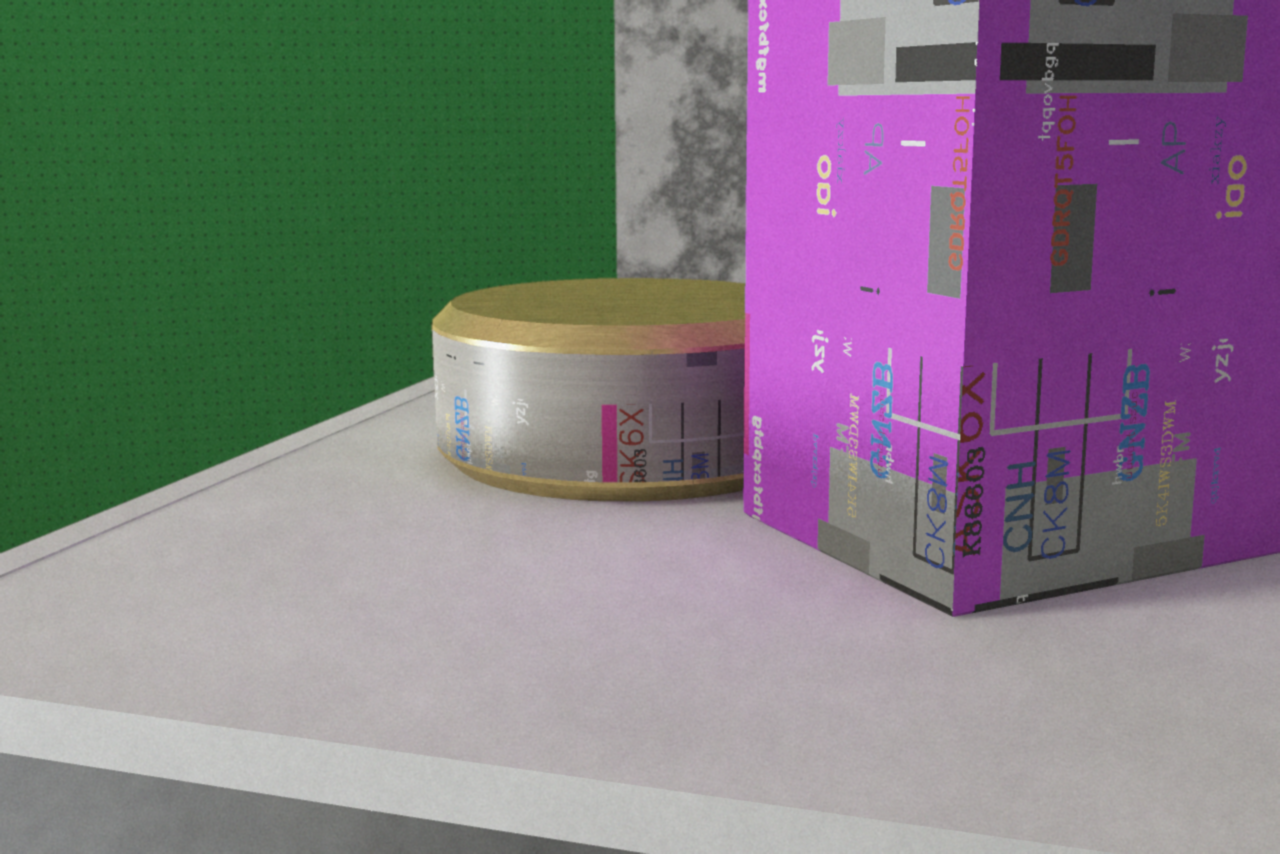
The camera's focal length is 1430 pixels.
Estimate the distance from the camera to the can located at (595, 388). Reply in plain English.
It's roughly 27.4 centimetres from the lens.
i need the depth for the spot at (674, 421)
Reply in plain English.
Approximately 27.5 centimetres.
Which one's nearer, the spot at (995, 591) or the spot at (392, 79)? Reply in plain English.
Closer: the spot at (995, 591)
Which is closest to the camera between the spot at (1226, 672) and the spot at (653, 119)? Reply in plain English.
The spot at (1226, 672), it seems.
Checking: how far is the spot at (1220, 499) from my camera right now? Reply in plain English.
23.7 centimetres, roughly.
